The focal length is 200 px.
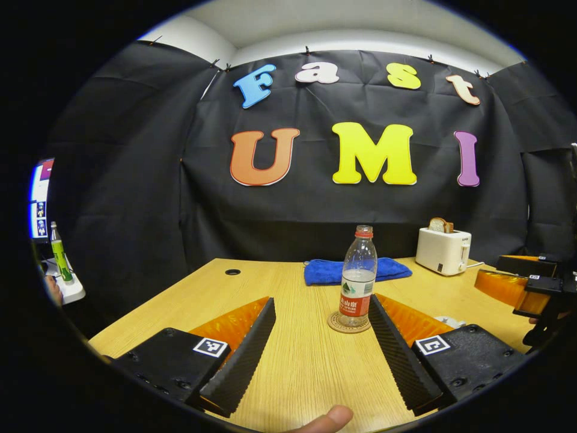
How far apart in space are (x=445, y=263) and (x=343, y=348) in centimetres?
45.6

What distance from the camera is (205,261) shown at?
2.467 feet

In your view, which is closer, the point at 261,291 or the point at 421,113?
the point at 261,291

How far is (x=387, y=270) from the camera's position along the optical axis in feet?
1.691

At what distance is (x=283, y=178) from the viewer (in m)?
0.713

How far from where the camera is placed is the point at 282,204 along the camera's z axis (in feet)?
2.342

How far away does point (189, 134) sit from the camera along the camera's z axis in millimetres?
731

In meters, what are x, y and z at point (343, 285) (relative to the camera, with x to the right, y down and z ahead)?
(0.088, 0.131, 0.292)

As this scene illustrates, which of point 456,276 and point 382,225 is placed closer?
point 456,276

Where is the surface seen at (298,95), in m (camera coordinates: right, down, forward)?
(0.014, -0.609, 0.702)

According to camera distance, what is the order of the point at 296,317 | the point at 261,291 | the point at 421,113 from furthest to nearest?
the point at 421,113, the point at 261,291, the point at 296,317

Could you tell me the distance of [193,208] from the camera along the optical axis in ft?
2.461

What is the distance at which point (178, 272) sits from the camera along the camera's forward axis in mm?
667

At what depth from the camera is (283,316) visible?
33.8 centimetres

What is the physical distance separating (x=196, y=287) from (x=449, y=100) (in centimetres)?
143.0

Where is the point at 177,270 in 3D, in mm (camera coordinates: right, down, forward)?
(-467, 241, 664)

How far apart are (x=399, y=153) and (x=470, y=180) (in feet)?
1.208

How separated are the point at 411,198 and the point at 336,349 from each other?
64.7 centimetres

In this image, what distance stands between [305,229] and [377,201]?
0.295 metres

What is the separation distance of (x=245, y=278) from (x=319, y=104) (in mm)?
791

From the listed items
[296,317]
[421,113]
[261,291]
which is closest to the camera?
[296,317]

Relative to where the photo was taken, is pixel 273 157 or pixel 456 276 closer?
pixel 456 276

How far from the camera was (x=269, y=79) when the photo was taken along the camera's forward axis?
734 millimetres
